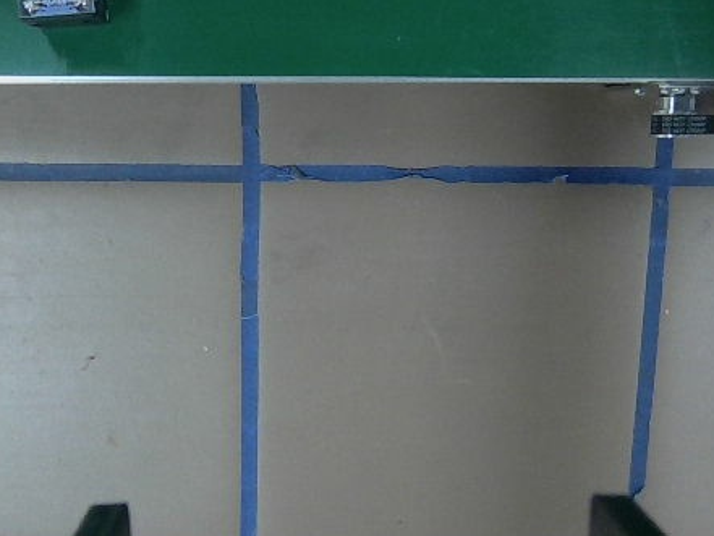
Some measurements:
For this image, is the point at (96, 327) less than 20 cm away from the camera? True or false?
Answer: false
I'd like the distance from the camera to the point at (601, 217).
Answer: About 45 cm from the camera.
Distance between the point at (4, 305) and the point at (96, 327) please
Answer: About 6 cm, straight-line.
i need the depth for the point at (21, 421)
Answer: I'd estimate 44 cm.
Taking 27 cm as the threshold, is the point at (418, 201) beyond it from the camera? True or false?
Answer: true
